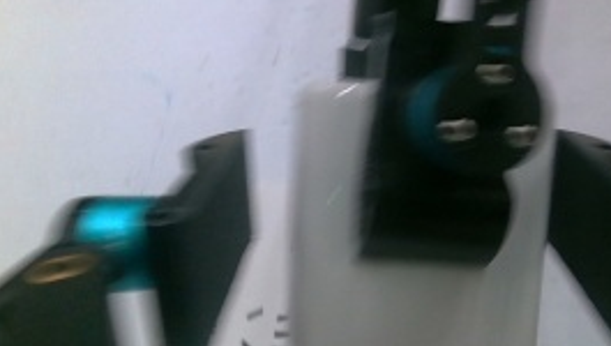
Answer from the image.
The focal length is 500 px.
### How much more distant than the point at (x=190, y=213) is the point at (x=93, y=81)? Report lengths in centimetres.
26.4cm

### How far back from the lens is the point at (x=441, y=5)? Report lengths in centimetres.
8.3cm

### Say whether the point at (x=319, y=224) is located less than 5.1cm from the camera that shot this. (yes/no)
no

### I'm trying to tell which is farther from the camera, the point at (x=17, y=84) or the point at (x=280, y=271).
the point at (x=17, y=84)

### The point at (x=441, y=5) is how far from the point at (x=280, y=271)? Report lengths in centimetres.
16.2cm

